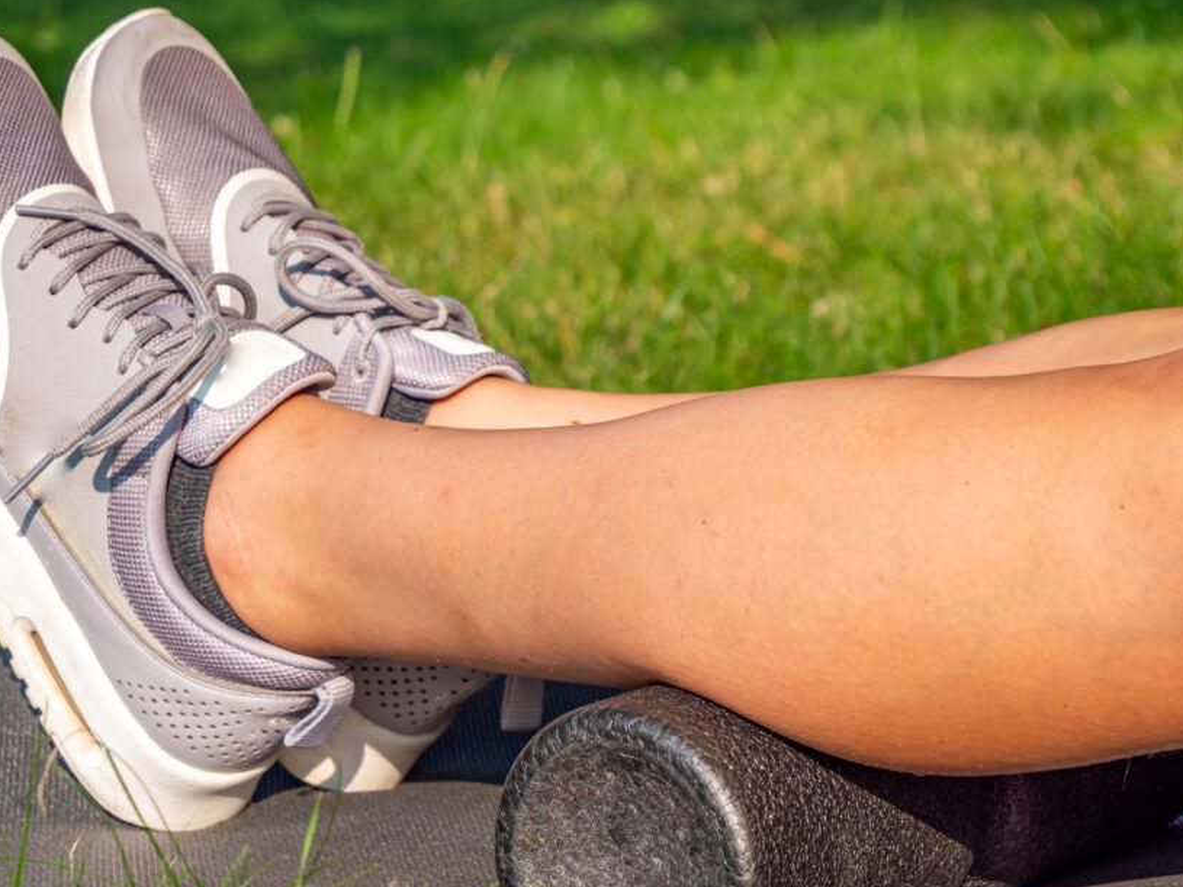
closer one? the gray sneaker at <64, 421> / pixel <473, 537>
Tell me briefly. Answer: Pixel <473, 537> is the nearer one.
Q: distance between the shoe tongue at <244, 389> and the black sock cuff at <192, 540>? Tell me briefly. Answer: I'd say 47 mm.
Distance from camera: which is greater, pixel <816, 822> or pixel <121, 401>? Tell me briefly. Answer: Pixel <121, 401> is deeper.
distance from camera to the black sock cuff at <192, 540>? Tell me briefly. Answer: About 678 mm.
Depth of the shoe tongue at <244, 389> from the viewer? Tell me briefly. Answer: Looks like 681 mm.
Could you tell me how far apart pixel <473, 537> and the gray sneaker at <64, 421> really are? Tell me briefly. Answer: That's roughly 160 mm.
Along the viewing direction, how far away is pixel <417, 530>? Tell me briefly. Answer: 626 mm from the camera.
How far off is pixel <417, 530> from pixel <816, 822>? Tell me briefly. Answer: 131 mm
